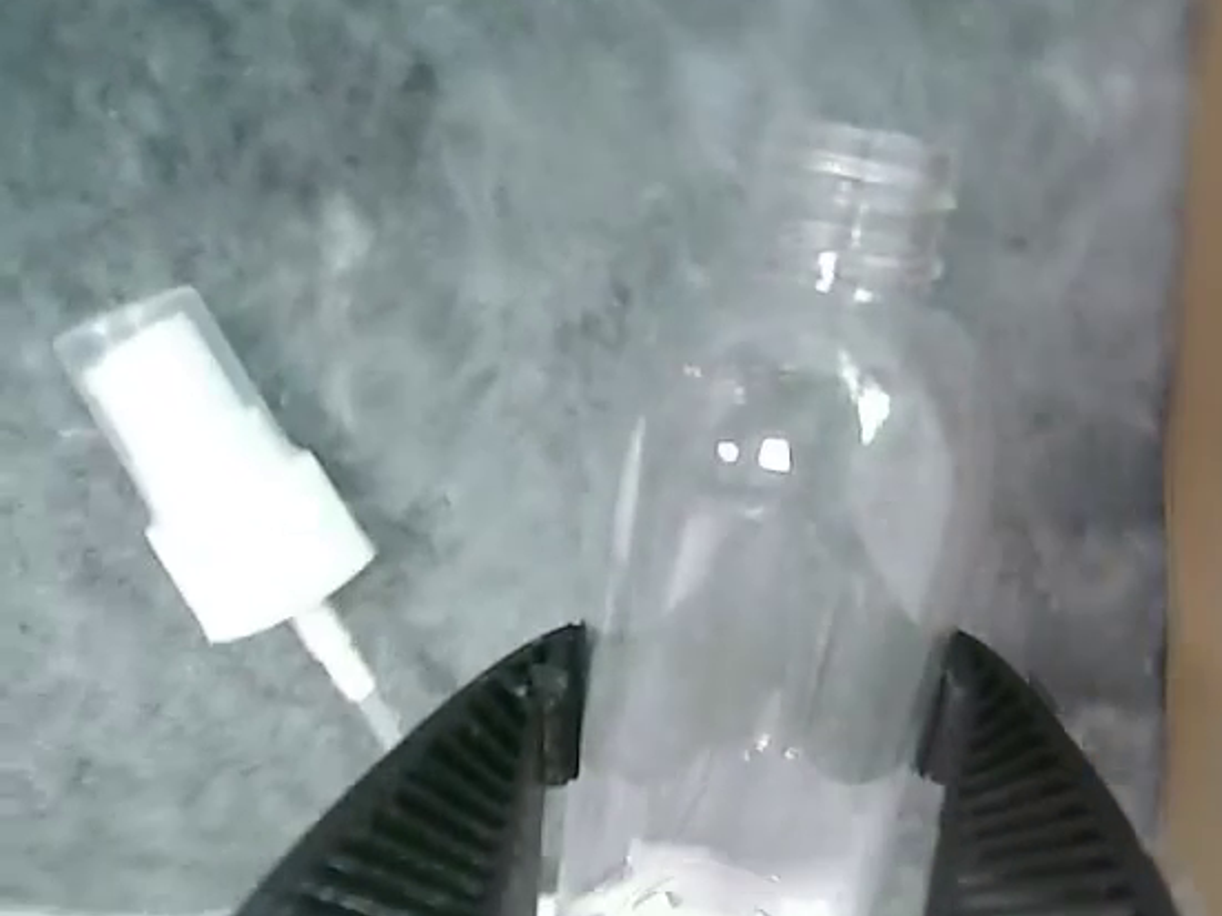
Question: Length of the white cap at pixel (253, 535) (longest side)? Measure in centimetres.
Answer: 5.0 centimeters

